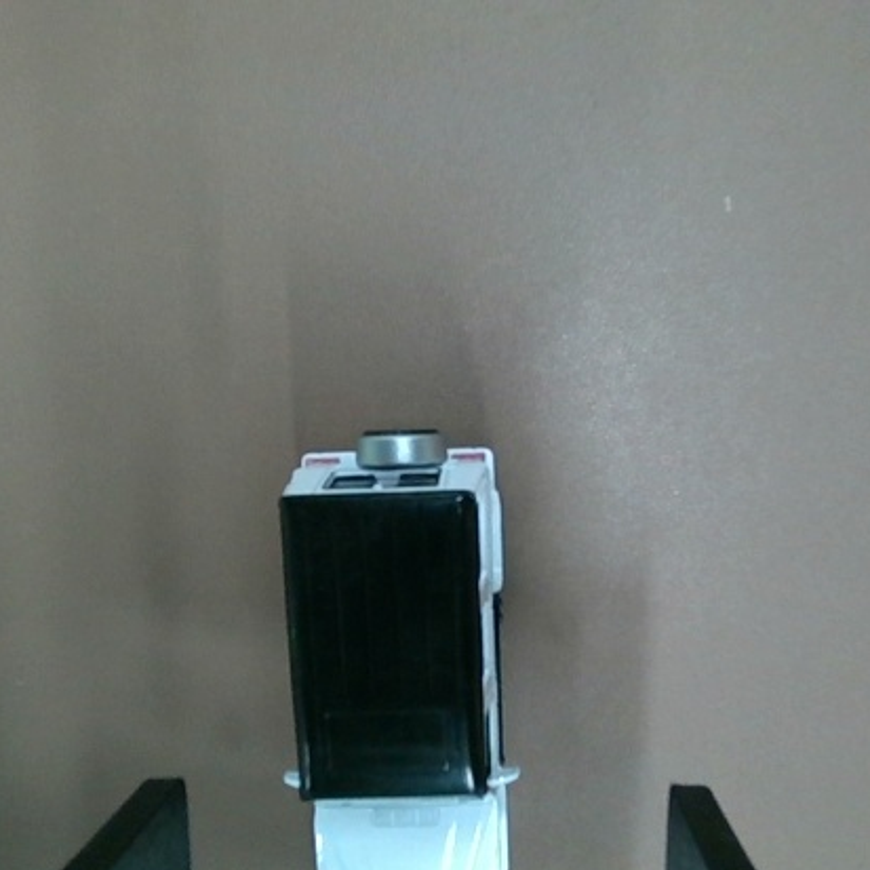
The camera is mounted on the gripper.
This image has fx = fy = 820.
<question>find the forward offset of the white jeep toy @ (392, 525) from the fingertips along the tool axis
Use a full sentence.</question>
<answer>Looking down the gripper's axis, the fingertips are behind the white jeep toy @ (392, 525) by 22 millimeters.</answer>
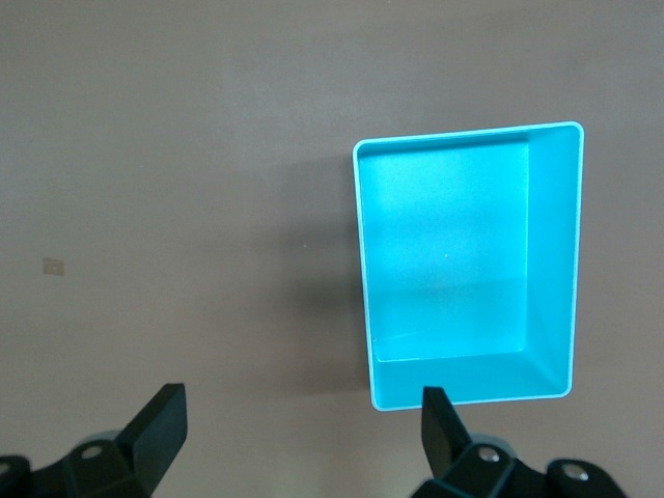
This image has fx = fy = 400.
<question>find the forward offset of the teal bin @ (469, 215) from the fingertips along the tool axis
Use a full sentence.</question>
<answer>Looking down the gripper's axis, the fingertips are behind the teal bin @ (469, 215) by 377 millimeters.</answer>
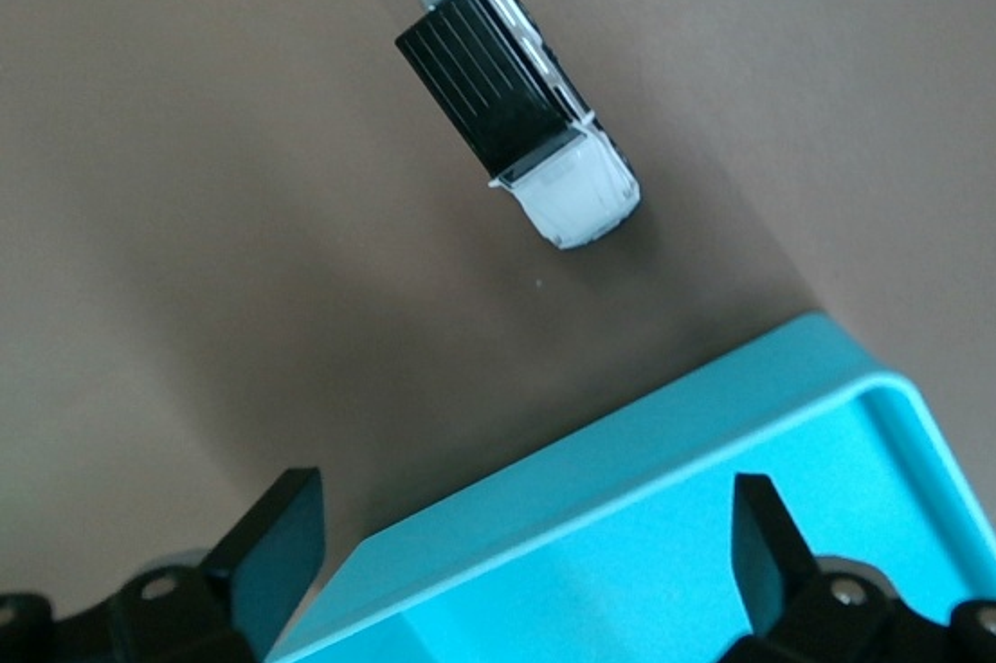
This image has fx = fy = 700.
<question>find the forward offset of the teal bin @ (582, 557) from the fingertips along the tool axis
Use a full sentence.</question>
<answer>Looking down the gripper's axis, the fingertips are behind the teal bin @ (582, 557) by 211 millimeters.</answer>
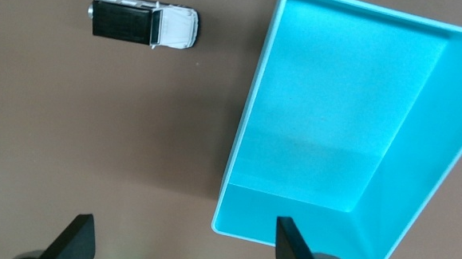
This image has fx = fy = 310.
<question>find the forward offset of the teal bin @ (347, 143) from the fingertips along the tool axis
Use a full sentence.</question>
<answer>Looking down the gripper's axis, the fingertips are behind the teal bin @ (347, 143) by 284 millimeters.</answer>
